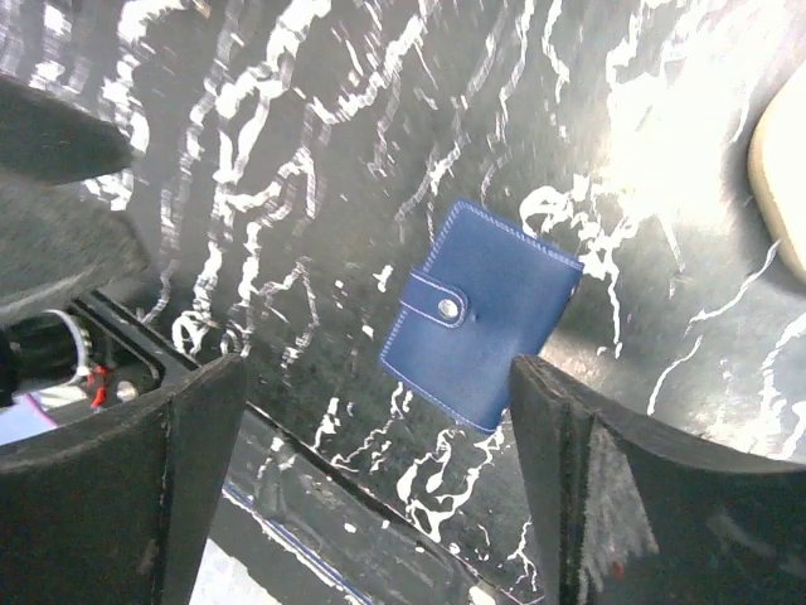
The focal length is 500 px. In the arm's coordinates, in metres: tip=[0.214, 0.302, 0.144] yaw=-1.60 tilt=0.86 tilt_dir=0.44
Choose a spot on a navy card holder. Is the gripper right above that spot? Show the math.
Navy card holder: pixel (488, 295)
Where the gripper would land: (487, 313)
Error right in the picture ≈ 0.000 m
Error up in the picture ≈ 0.009 m
Picture right, in the arm's axes = (cos(yaw), sin(yaw)) = (cos(-1.60), sin(-1.60)) = (-0.029, -1.000)
Picture up, in the arm's axes = (-sin(yaw), cos(yaw)) = (1.000, -0.029)
Move = error right × picture right + error up × picture up = 0.000 × (-0.029, -1.000) + 0.009 × (1.000, -0.029) = (0.009, 0.000) m
Target = tip + move = (0.214, 0.302) + (0.009, 0.000) = (0.223, 0.302) m
Length of the move = √(0.009² + 0.000²) = 0.009 m
Lined up (within 0.02 m)? 0.009 < 0.02, so yes
